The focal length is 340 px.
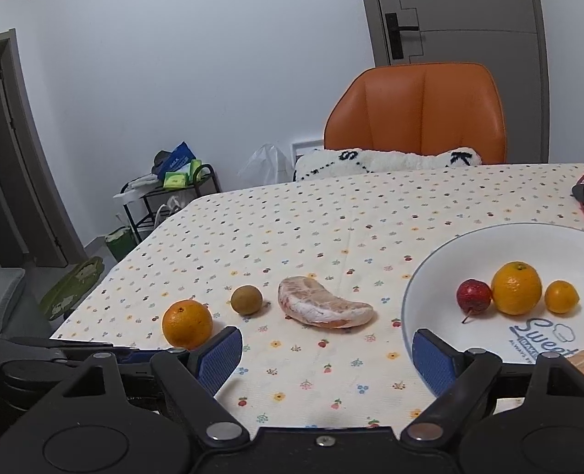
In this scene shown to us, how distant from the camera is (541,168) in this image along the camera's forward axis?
423 mm

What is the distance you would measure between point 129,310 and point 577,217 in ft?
1.712

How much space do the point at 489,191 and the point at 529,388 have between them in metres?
0.401

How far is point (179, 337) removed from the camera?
0.840 ft

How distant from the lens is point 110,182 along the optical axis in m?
2.291

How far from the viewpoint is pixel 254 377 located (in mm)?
230

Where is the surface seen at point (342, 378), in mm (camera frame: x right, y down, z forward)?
(32, 94, 211)

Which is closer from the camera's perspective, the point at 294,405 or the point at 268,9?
the point at 294,405

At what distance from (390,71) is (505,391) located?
90.5cm

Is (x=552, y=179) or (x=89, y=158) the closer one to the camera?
(x=552, y=179)

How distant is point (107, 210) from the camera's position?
2444 mm

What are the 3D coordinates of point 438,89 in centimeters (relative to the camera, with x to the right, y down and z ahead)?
(34.4, -36.3, 71.8)

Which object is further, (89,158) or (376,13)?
(89,158)

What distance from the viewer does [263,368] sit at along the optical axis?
0.237m

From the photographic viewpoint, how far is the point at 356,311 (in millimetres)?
244

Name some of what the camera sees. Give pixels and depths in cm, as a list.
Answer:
- white plate [449, 251]: 24.3 cm
- tablecloth [316, 223]: 42.0 cm

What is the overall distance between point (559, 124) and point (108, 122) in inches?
106.55

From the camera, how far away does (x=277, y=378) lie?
0.738 ft
